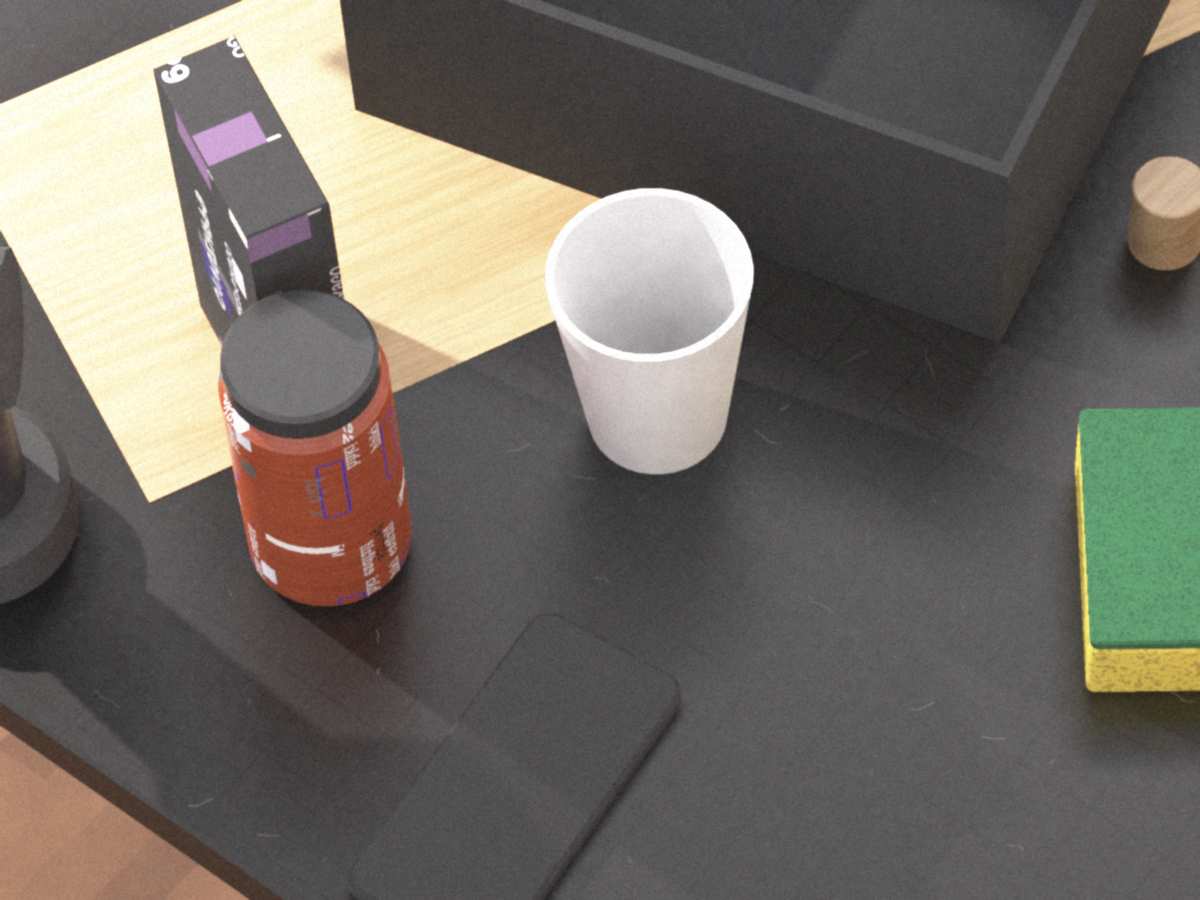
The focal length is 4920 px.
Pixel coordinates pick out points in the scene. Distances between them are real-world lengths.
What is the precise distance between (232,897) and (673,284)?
0.95 meters

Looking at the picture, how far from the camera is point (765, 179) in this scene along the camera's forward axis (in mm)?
2020

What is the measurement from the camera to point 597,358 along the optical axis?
1932mm

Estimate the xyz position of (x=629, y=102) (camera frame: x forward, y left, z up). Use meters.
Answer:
(2.018, -0.012, 0.143)

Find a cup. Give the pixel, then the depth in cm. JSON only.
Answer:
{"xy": [652, 304], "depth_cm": 201.5}

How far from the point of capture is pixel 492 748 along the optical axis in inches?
76.51

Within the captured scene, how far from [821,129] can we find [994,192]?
0.246ft

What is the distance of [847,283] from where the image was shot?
6.750ft

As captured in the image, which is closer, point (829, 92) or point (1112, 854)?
point (1112, 854)

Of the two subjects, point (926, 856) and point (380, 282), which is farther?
point (380, 282)

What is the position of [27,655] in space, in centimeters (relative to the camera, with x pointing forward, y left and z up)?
(198.4, 23.1, -8.3)

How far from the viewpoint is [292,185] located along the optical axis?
1.89 m

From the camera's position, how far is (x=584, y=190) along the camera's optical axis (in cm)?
208.9

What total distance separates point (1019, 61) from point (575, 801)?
1.326 ft

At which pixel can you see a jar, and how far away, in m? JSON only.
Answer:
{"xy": [315, 447], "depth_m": 1.884}

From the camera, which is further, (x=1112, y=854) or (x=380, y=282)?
(x=380, y=282)

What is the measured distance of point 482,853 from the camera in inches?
75.55

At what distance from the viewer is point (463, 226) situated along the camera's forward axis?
6.839 ft

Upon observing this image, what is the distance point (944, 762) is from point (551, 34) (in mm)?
337
